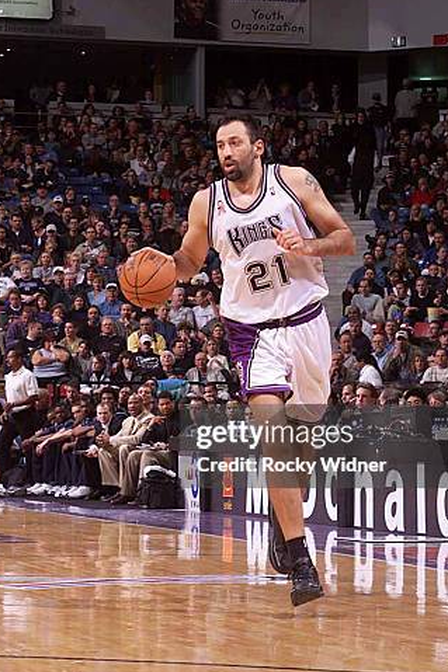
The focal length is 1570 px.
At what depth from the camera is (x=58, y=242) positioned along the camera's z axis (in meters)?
22.5

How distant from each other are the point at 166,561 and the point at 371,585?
1.68 m

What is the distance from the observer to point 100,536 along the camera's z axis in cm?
1183

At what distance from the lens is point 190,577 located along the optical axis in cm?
892

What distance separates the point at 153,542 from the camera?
11370 mm

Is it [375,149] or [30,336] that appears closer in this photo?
[30,336]

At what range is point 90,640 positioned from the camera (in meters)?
6.38

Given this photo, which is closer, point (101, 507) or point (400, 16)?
point (101, 507)

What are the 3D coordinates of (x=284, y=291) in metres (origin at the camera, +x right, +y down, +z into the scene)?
(0.30, -0.22, 7.82)

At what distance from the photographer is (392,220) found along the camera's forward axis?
25415 mm

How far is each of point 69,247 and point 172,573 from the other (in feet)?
45.7

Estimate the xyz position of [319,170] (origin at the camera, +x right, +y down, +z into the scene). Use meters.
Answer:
(1.74, -3.01, 28.44)

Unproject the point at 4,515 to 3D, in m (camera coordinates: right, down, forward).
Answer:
(-1.95, 1.60, 14.04)

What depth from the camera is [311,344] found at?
7861mm

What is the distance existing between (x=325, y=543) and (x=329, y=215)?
4.19 metres

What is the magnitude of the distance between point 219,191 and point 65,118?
20637mm

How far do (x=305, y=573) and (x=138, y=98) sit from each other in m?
25.6

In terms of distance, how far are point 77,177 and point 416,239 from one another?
6440 mm

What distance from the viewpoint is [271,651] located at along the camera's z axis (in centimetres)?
613

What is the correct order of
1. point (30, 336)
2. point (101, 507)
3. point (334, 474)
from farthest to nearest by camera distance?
point (30, 336) → point (101, 507) → point (334, 474)

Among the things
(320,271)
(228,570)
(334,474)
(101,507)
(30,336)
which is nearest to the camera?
(320,271)

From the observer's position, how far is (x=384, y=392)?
1326cm

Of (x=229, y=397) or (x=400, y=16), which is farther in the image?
(x=400, y=16)
